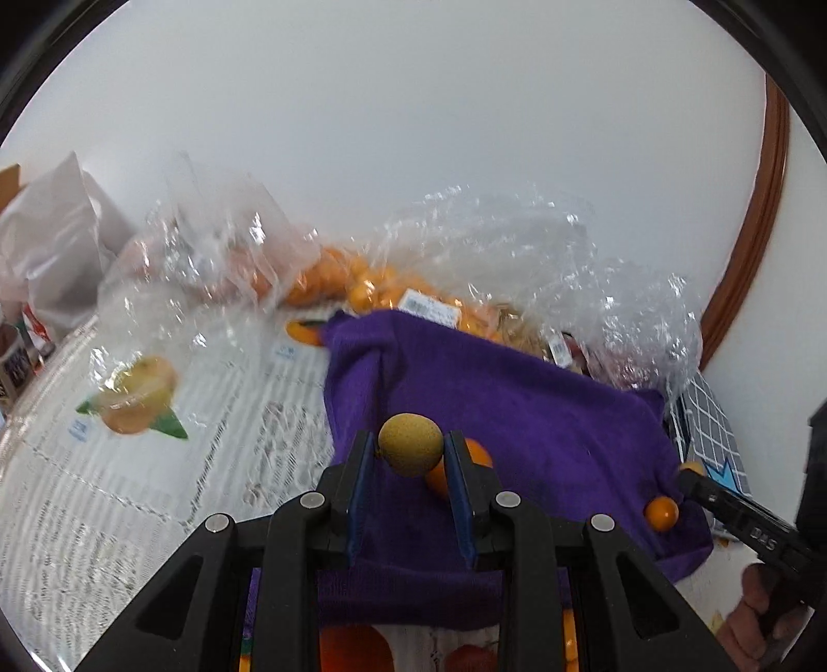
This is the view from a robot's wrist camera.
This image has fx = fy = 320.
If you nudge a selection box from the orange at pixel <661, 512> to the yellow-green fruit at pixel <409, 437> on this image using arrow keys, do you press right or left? Left
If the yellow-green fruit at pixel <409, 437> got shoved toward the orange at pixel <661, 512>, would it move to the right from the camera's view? Yes
